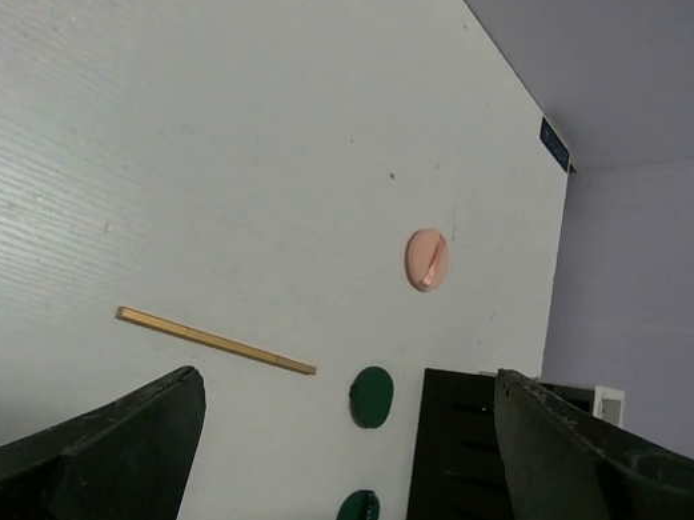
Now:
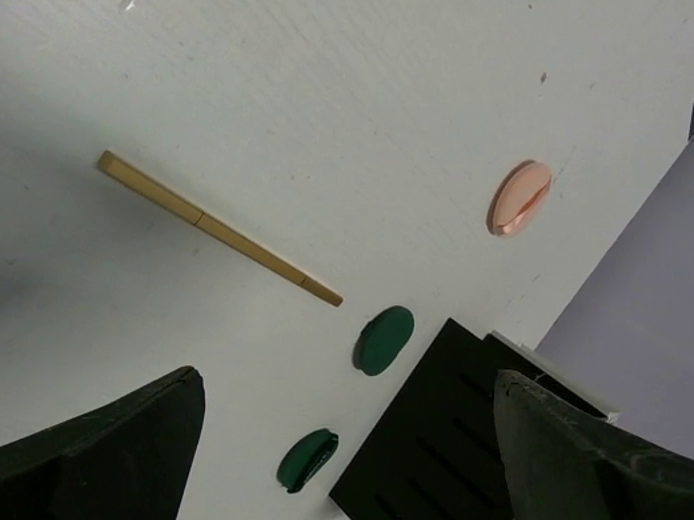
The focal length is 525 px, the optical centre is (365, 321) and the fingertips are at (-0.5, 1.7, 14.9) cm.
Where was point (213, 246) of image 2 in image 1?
[203, 350]
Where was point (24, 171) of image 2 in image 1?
[79, 330]
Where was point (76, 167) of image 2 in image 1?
[105, 320]
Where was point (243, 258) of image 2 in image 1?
[225, 353]
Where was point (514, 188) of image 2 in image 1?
[415, 252]
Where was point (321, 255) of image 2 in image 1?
[283, 340]
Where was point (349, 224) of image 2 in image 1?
[294, 313]
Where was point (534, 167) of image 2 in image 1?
[423, 233]
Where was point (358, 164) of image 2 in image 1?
[281, 272]
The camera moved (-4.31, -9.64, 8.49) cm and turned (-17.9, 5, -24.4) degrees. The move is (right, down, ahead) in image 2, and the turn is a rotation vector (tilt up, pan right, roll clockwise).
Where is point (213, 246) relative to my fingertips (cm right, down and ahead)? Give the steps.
Match in image 1: (203, 350)
Lens distortion: small
Without the rotation = (203, 350) rotated by (17.9, -5, 24.4) degrees = (181, 98)
Disparity in y = 98 - 246 = -148 px
Pixels from centre = 98 - 321 = -223 px
Depth = (focal length * move down - pixels from centre * move ahead) / disparity = (525 * (-9.64) - (-223) * 8.49) / (-148) = (-5061 - (-1893.27)) / (-148) = -3167.73 / (-148) = 21.4 cm
Right of the camera = (x - centre x) * depth / focal length = (213 - 365) * 21.4 / 525 = -6.2 cm
Down from the camera = (y - centre y) * depth / focal length = (246 - 321) * 21.4 / 525 = -3.1 cm
From the fingertips = (right, down, depth) - fingertips = (-6.2, -3.1, 21.4) - (-0.5, 1.7, 14.9) = (-5.7, -4.8, 6.5) cm
Between the fingers? no
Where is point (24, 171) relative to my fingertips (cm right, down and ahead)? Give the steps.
Match in image 1: (79, 330)
Lens distortion: small
Without the rotation = (79, 330) rotated by (17.9, -5, 24.4) degrees = (52, 11)
Disparity in y = 11 - 171 = -160 px
Pixels from centre = 11 - 321 = -310 px
Depth = (focal length * move down - pixels from centre * move ahead) / disparity = (525 * (-9.64) - (-310) * 8.49) / (-160) = (-5061 - (-2631.9)) / (-160) = -2429.1 / (-160) = 15.2 cm
Right of the camera = (x - centre x) * depth / focal length = (24 - 365) * 15.2 / 525 = -9.9 cm
Down from the camera = (y - centre y) * depth / focal length = (171 - 321) * 15.2 / 525 = -4.3 cm
From the fingertips = (right, down, depth) - fingertips = (-9.9, -4.3, 15.2) - (-0.5, 1.7, 14.9) = (-9.4, -6.0, 0.3) cm
Between the fingers? no
